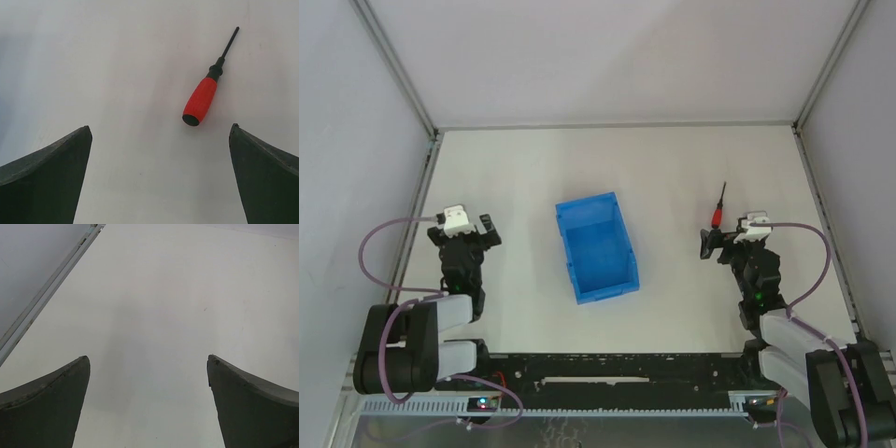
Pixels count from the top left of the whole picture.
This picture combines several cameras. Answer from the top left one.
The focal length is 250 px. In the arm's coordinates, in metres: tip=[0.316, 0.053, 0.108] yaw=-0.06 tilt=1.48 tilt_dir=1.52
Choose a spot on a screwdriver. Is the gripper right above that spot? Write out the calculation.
Screwdriver: at (201, 99)
Spot straight below the gripper: (173, 180)
Offset right in the picture ~ 0.034 m
Offset up in the picture ~ 0.075 m
Picture right, in the arm's axes = (cos(yaw), sin(yaw)) = (cos(-0.06), sin(-0.06)) = (0.998, -0.060)
Picture up, in the arm's axes = (-sin(yaw), cos(yaw)) = (0.060, 0.998)
Move = offset right * picture right + offset up * picture up = 0.034 * (0.998, -0.060) + 0.075 * (0.060, 0.998) = (0.038, 0.073) m
Target = tip + move = (0.316, 0.053) + (0.038, 0.073) = (0.354, 0.126) m
Distance to move = sqrt(0.038**2 + 0.073**2) = 0.082 m
Lined up (within 0.02 m)? 0.082 >= 0.02, so no
